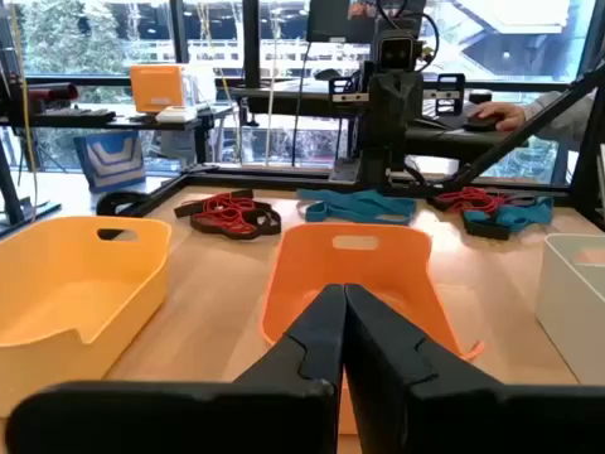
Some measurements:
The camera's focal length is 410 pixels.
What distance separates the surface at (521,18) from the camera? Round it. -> 297 centimetres
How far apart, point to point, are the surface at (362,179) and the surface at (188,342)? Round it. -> 46 centimetres
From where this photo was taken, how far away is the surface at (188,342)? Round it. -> 37 centimetres
